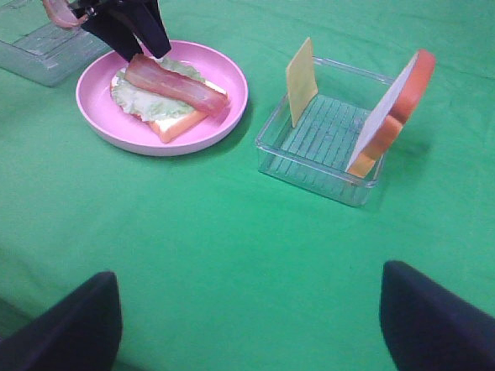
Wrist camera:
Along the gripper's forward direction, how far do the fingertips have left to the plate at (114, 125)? roughly 392 millimetres
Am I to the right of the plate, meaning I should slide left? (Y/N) Y
